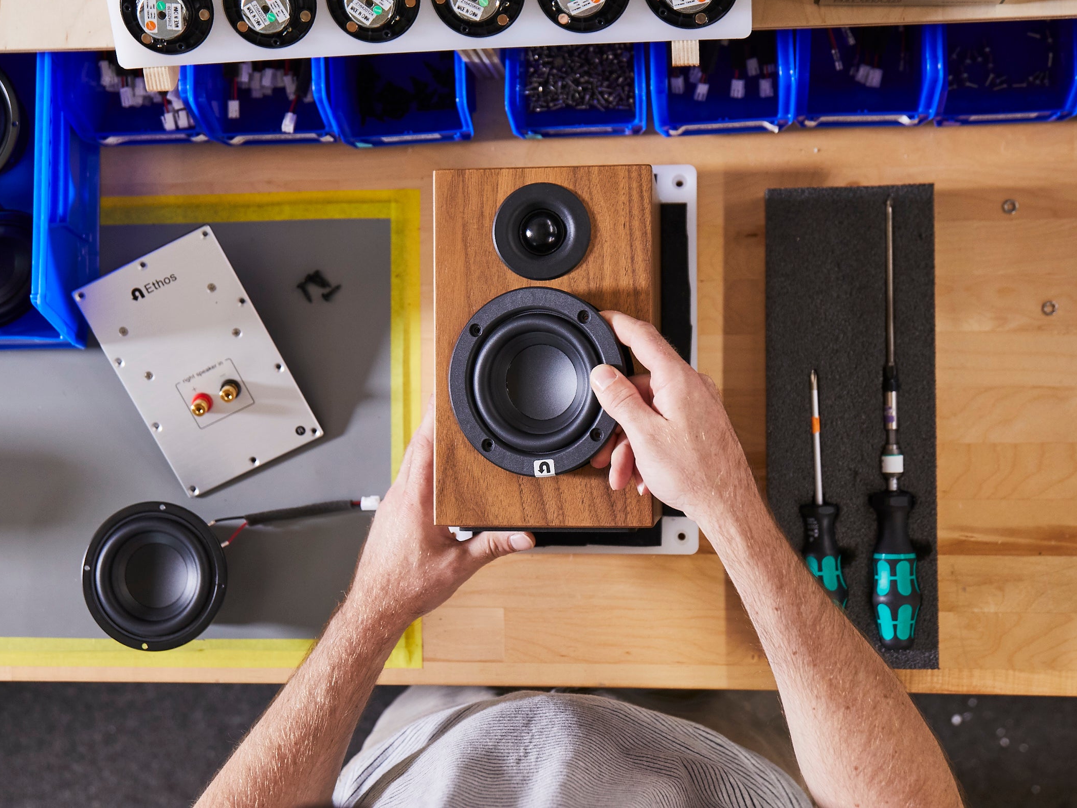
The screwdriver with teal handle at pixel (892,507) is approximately 0.027 meters in width.
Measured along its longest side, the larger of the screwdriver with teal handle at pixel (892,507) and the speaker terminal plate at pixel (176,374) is the screwdriver with teal handle.
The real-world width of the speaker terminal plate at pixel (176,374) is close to 0.102 meters.
